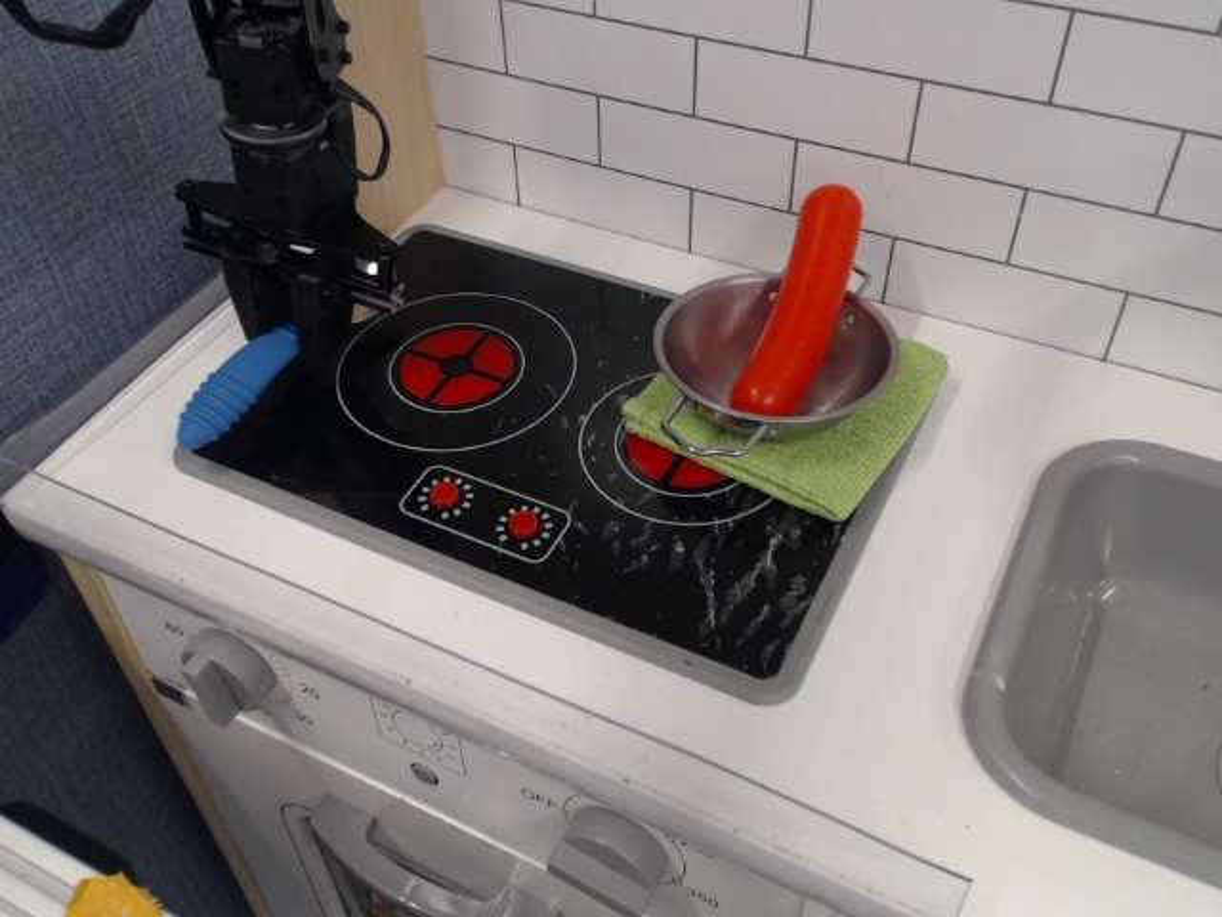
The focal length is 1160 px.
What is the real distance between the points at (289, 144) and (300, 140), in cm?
0.5
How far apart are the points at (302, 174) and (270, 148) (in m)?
0.02
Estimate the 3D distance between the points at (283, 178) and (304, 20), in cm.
6.3
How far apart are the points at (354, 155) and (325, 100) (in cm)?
2.8
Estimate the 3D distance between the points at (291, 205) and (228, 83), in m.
0.05
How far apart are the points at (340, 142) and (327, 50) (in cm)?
4.5
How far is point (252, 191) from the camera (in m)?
0.45
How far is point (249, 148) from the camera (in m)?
0.44
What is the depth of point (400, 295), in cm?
47.5
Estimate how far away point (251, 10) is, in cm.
42.6
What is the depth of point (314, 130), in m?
0.43
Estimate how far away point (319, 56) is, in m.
0.42
